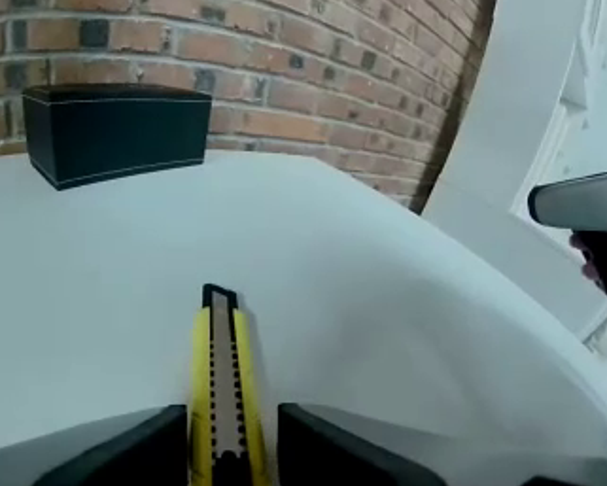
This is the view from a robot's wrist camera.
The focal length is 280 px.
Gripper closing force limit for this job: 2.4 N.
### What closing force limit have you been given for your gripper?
2.4 N

### Does the spot at pixel (328, 38) appear closer to the camera than the spot at pixel (358, 241) in this picture?
no

### whats closer to the camera the spot at pixel (333, 108) or the spot at pixel (229, 407)
spot at pixel (229, 407)

### Which is farther out, the knife at (220, 350) or the spot at pixel (99, 86)?
spot at pixel (99, 86)

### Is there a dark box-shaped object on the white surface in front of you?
Yes, a dark box-shaped object sits on the white surface near the wall.

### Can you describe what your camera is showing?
A yellow and black utility knife lies between two dark gripper fingers on a white surface, with a dark box behind it, a brick wall in the background and part of a hand holding a device at the right.

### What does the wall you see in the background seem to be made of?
Brick

### Need the closer of the spot at pixel (25, 367) and the spot at pixel (485, 144) to the camera.
spot at pixel (25, 367)

